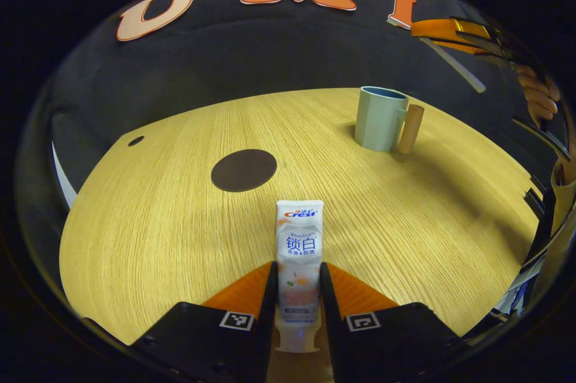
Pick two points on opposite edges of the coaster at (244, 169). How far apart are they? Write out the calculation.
Real span ≈ 10.1 cm
Edges: (210, 178), (276, 163)
Span in pixels = √((276 − 210)² + (178 − 163)²) = 68 px
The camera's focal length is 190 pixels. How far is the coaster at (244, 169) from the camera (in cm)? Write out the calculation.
Distance from the camera = focal length × real span ÷ span in pixels = 190 × 10.1 ÷ 68 = 28.2 cm
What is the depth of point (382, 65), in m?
0.576
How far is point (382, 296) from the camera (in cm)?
8.4
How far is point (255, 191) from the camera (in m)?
0.235
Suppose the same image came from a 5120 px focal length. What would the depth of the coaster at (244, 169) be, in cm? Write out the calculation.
Distance from the camera = focal length × real span ÷ span in pixels = 5120 × 10.1 ÷ 68 = 760.5 cm
